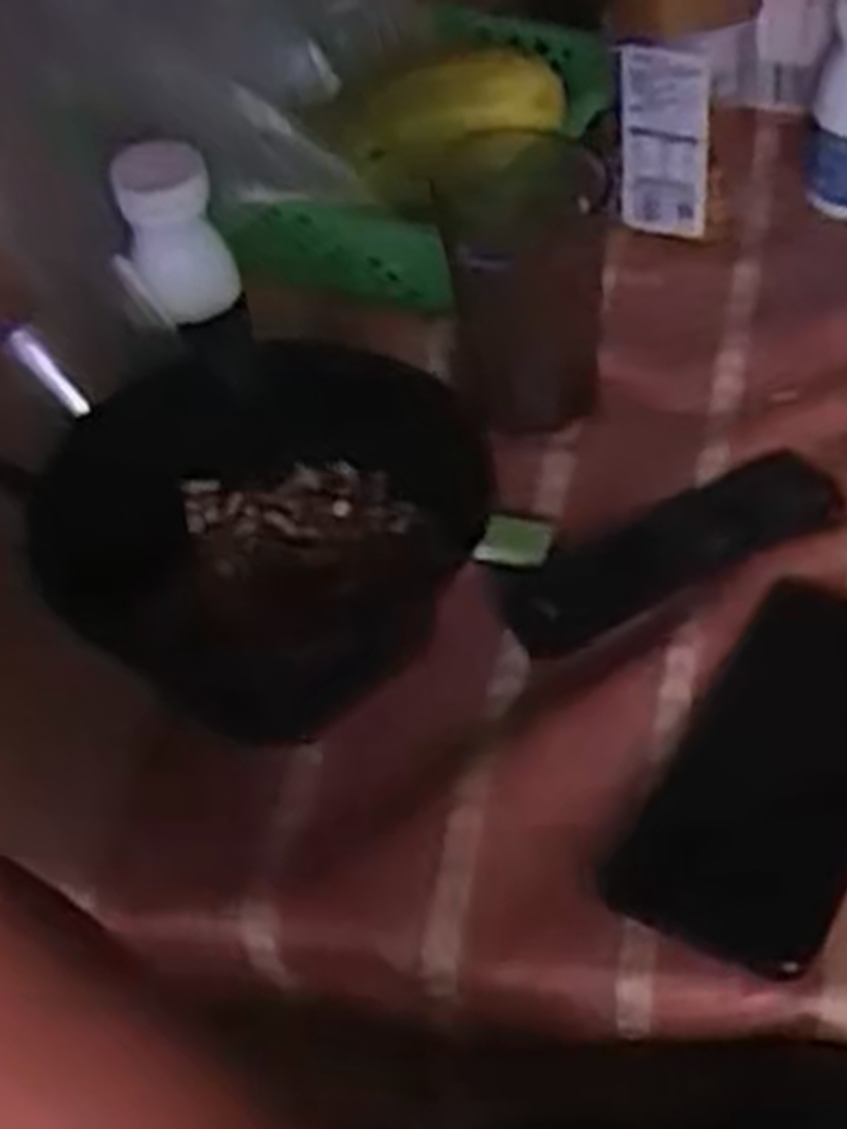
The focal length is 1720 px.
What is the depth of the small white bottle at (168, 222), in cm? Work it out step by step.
Edge pixels: (144, 140), (201, 325)
Physical size ~ 8.3 cm
Size in pixels = sqrt((201 - 144)**2 + (325 - 140)**2) = 194 px
Distance from the camera = focal length * physical size / size in pixels = 1720 * 8.3 / 194 = 73.6 cm
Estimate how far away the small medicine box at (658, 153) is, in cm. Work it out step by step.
Edge pixels: (663, 46), (663, 236)
Physical size ~ 8.9 cm
Size in pixels = 236 - 46 = 190 px
Distance from the camera = focal length * physical size / size in pixels = 1720 * 8.9 / 190 = 80.6 cm
